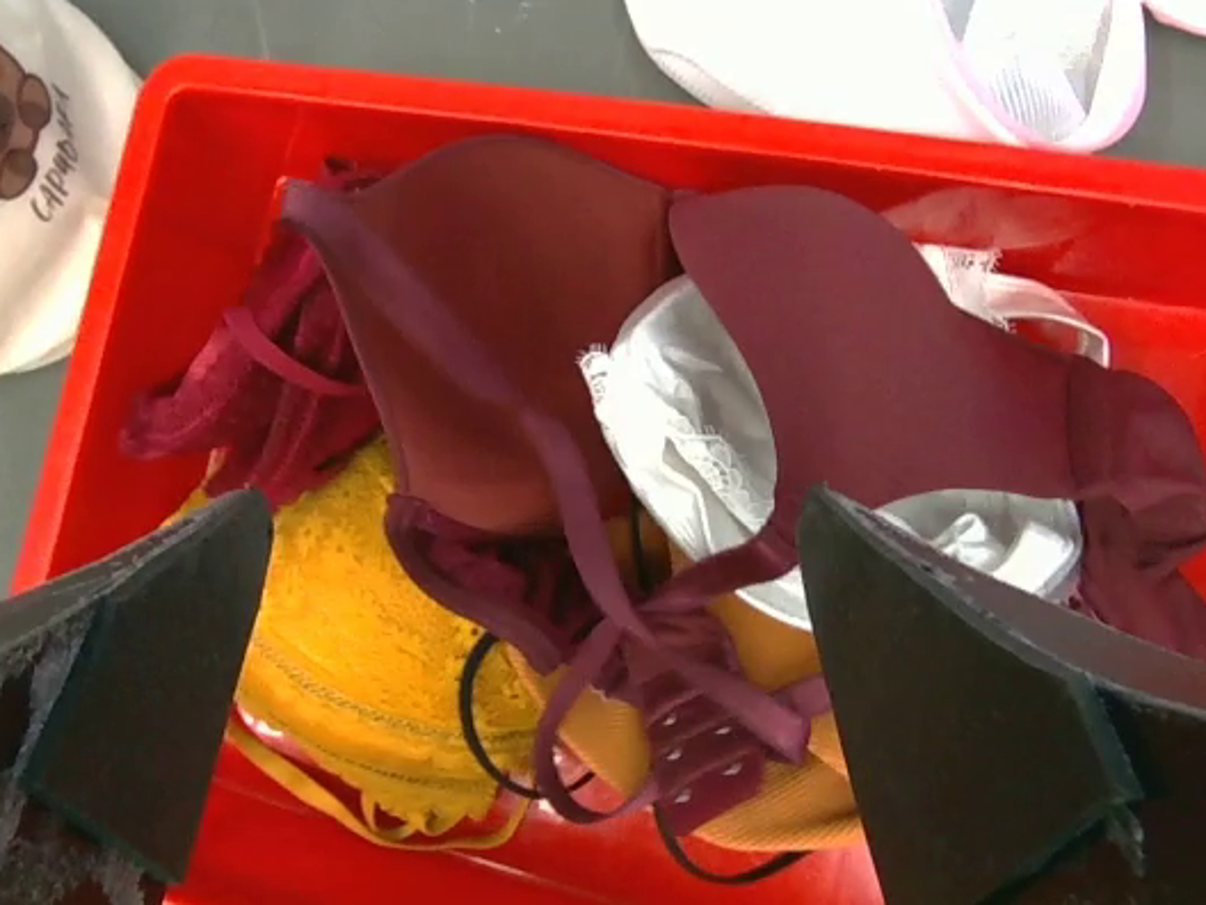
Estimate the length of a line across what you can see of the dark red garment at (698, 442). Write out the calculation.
Actual size ≈ 19.8 cm
Edge pixels: (392, 539), (1024, 340)
Apparent size = √((1024 − 392)² + (539 − 340)²) = 663 px
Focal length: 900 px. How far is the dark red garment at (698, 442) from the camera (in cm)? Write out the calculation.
Depth = focal length × actual size ÷ apparent size = 900 × 19.8 ÷ 663 = 26.9 cm
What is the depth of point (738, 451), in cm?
24.4
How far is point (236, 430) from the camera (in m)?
0.296
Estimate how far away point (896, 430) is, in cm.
22.7
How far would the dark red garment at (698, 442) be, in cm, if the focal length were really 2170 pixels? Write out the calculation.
Depth = focal length × actual size ÷ apparent size = 2170 × 19.8 ÷ 663 = 64.8 cm
